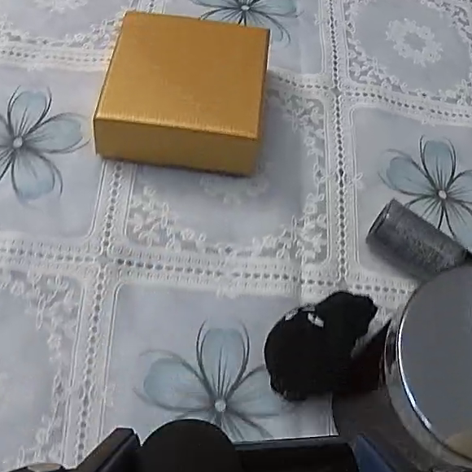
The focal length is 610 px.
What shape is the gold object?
Square, flat box
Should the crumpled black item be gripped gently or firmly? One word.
Gently
I need the width of the gold box at pixel (184, 89).
Looks like 8.6 centimeters.
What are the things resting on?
A floral, lace-patterned tablecloth
